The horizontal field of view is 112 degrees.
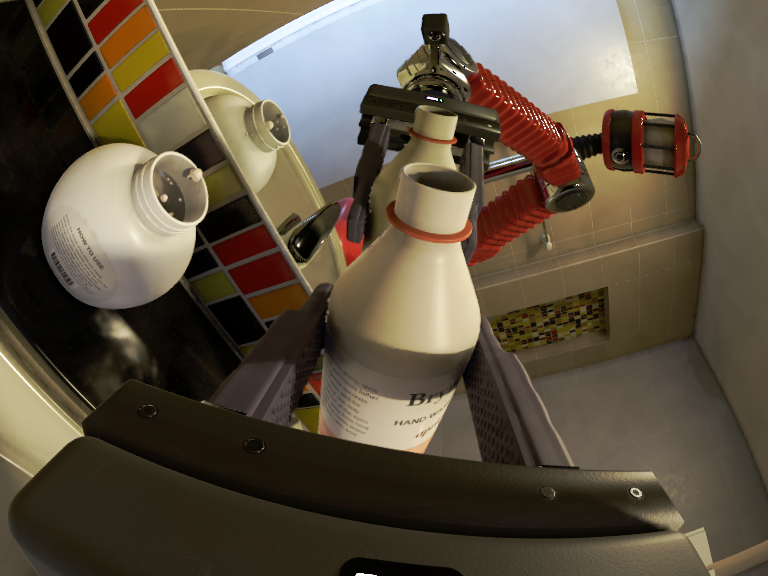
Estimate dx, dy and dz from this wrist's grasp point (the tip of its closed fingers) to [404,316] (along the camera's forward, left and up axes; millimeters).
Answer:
(-66, 1, 6)

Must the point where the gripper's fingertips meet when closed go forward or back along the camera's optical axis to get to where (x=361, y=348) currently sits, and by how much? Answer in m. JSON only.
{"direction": "back", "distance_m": 0.060}

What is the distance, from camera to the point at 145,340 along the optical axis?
22.0cm

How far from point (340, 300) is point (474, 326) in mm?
55

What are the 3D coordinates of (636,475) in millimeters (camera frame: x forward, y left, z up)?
(74, -61, -45)

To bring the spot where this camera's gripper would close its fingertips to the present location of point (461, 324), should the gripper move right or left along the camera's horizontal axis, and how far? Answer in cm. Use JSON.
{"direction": "right", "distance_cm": 2.2}

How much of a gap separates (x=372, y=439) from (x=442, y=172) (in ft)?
0.408

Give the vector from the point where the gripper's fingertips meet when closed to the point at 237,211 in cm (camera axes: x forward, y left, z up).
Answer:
(1.7, 9.7, 6.3)

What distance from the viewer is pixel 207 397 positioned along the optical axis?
258 millimetres

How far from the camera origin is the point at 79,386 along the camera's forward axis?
166 millimetres

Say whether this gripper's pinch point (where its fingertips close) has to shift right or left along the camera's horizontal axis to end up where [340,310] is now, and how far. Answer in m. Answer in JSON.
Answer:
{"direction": "left", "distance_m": 0.025}

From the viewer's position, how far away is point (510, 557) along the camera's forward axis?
0.051 meters

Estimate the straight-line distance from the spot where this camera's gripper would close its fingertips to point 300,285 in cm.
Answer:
7.9

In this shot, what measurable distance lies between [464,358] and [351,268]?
5.9 centimetres

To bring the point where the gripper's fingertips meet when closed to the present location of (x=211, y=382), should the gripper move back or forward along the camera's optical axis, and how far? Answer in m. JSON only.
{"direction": "forward", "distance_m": 0.059}

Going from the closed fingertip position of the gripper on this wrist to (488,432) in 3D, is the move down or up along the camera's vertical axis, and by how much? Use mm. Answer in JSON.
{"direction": "down", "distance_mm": 33}

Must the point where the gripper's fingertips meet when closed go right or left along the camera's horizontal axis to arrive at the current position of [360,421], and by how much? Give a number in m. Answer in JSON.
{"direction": "left", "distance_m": 0.019}

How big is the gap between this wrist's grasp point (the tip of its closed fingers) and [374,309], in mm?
65

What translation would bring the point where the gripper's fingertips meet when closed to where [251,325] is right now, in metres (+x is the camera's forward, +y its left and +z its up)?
(0.073, 0.107, -0.011)

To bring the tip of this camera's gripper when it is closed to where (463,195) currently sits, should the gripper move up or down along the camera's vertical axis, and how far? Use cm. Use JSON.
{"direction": "up", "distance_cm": 4.7}
